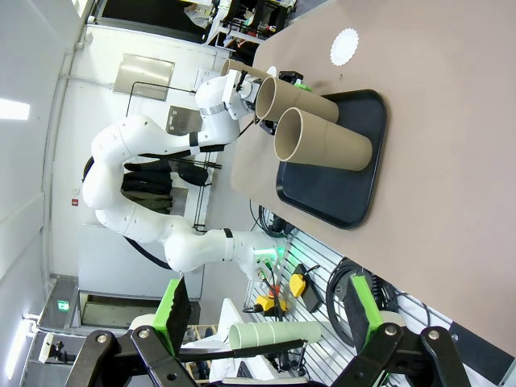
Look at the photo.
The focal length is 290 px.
Could you tell me the width of the tan tumbler located at 307,139?
Answer:
In reality, the tan tumbler located at 307,139 is 72 millimetres wide.
Calculate the distance from the black tray located at 335,195 to the tan tumbler located at 307,139.
Answer:
The estimated distance from the tan tumbler located at 307,139 to the black tray located at 335,195 is 194 millimetres.
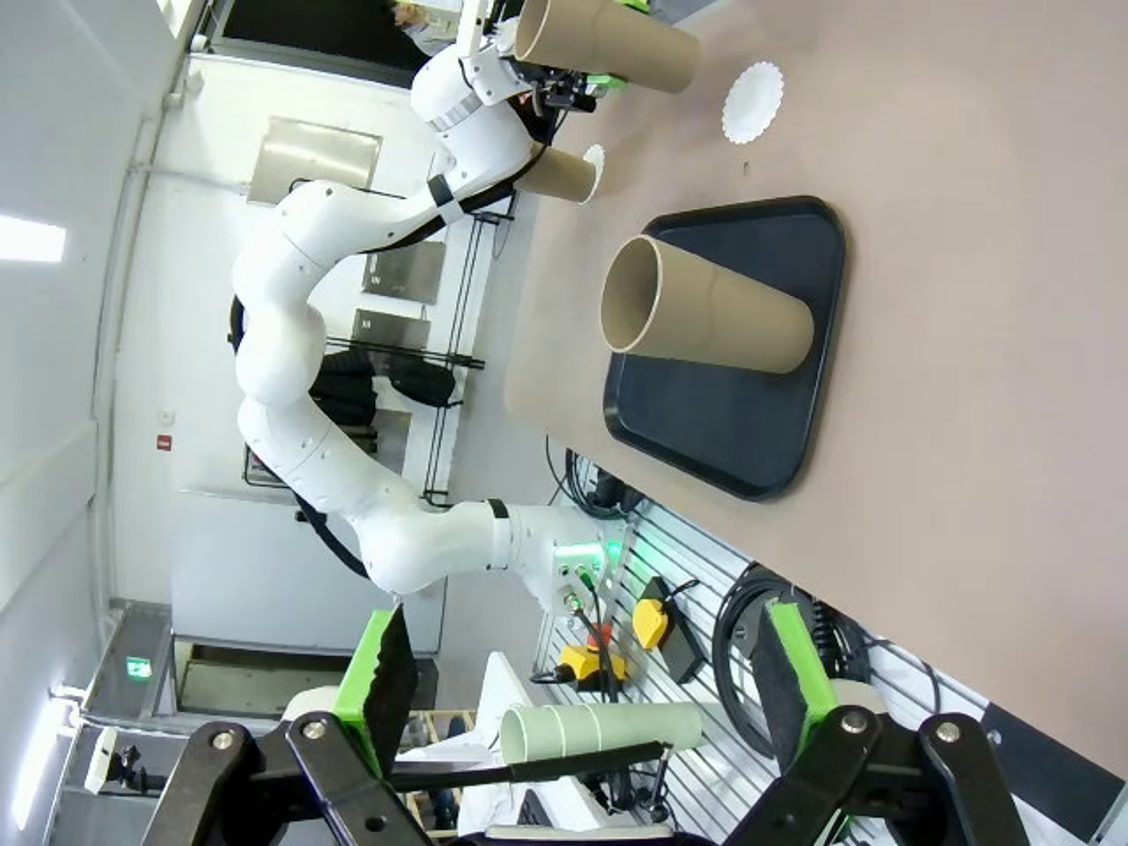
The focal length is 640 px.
Calculate the distance from the tan tumbler located at 672,304 to the black tray located at 734,427.
Answer:
The estimated distance from the black tray located at 734,427 to the tan tumbler located at 672,304 is 193 millimetres.
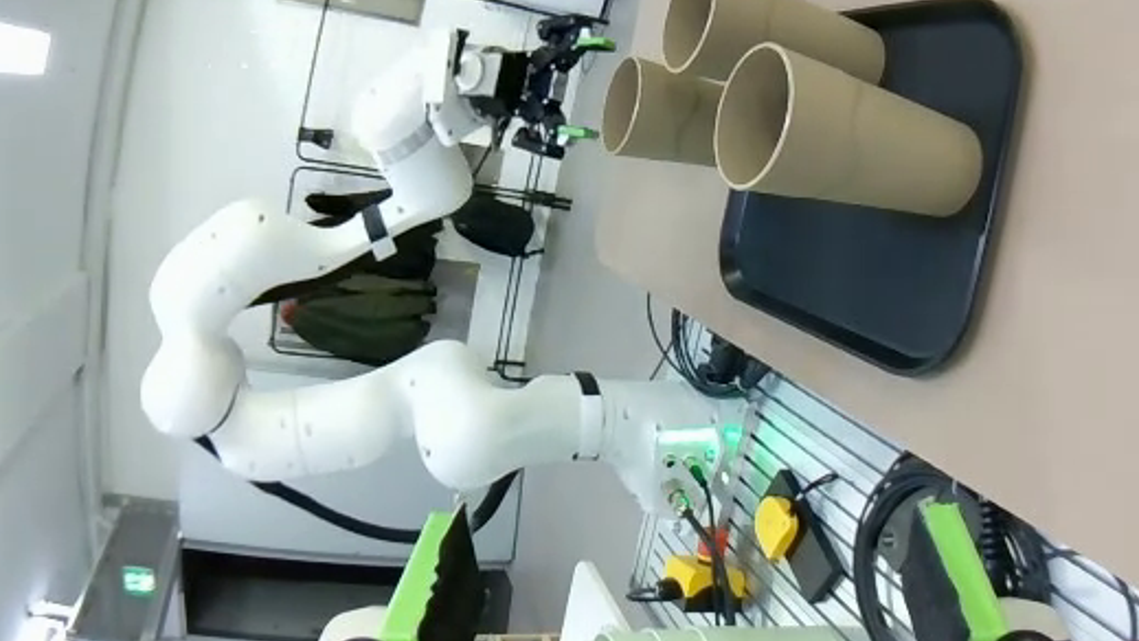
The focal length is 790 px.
Calculate the distance from the black tray located at 878,284 to the cup located at 659,113.
Answer:
The estimated distance from the cup located at 659,113 to the black tray located at 878,284 is 220 millimetres.
